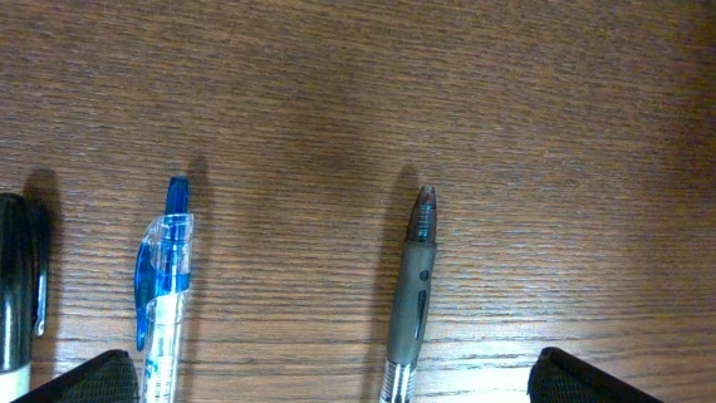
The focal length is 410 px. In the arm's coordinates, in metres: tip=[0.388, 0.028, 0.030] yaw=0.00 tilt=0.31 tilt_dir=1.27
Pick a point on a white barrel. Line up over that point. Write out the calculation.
White barrel: pixel (4, 389)
Spot straight below the gripper: (325, 309)
Gap right in the picture ≈ -0.094 m
Gap up in the picture ≈ -0.018 m
Picture right, in the arm's axes = (cos(yaw), sin(yaw)) = (cos(0.00), sin(0.00)) = (1.000, 0.000)
Picture up, in the arm's axes = (-sin(yaw), cos(yaw)) = (0.000, 1.000)
Move = gap right × picture right + gap up × picture up = -0.094 × (1.000, 0.000) + (-0.018) × (0.000, 1.000) = (-0.094, -0.018) m
Target = tip + move = (0.388, 0.028) + (-0.094, -0.018) = (0.294, 0.010) m
Distance to move = √((-0.094)² + (-0.018)²) = 0.096 m
Lined up already (within 0.02 m)? 0.096 ≥ 0.02, so no
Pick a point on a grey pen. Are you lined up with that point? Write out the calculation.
Grey pen: pixel (412, 301)
Spot straight below the gripper: (325, 309)
Gap right in the picture ≈ 0.026 m
Gap up in the picture ≈ 0.005 m
Picture right, in the arm's axes = (cos(yaw), sin(yaw)) = (cos(0.00), sin(0.00)) = (1.000, 0.000)
Picture up, in the arm's axes = (-sin(yaw), cos(yaw)) = (0.000, 1.000)
Move = gap right × picture right + gap up × picture up = 0.026 × (1.000, 0.000) + 0.005 × (0.000, 1.000) = (0.026, 0.005) m
Target = tip + move = (0.388, 0.028) + (0.026, 0.005) = (0.414, 0.033) m
Distance to move = √(0.026² + 0.005²) = 0.026 m
Lined up (within 0.02 m)? 0.026 ≥ 0.02, so no
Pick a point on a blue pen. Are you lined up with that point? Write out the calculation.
Blue pen: pixel (163, 301)
Spot straight below the gripper: (325, 309)
Gap right in the picture ≈ -0.048 m
Gap up in the picture ≈ 0.007 m
Picture right, in the arm's axes = (cos(yaw), sin(yaw)) = (cos(0.00), sin(0.00)) = (1.000, 0.000)
Picture up, in the arm's axes = (-sin(yaw), cos(yaw)) = (0.000, 1.000)
Move = gap right × picture right + gap up × picture up = -0.048 × (1.000, 0.000) + 0.007 × (0.000, 1.000) = (-0.048, 0.007) m
Target = tip + move = (0.388, 0.028) + (-0.048, 0.007) = (0.340, 0.035) m
Distance to move = √((-0.048)² + 0.007²) = 0.049 m
Lined up (within 0.02 m)? 0.049 ≥ 0.02, so no
